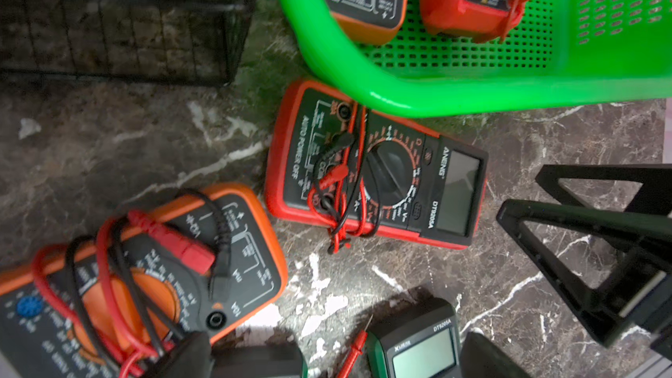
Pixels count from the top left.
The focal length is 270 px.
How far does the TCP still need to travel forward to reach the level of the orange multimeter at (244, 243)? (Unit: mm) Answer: It's 62 millimetres.
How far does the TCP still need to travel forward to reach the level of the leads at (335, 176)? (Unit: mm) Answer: It's 87 millimetres.
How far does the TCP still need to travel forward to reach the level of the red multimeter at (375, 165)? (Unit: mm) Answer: It's 113 millimetres.
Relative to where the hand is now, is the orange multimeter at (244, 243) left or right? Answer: Left, no doubt.
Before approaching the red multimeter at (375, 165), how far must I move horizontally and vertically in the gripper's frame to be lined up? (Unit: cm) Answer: It's 2.8 centimetres right and 2.2 centimetres up.
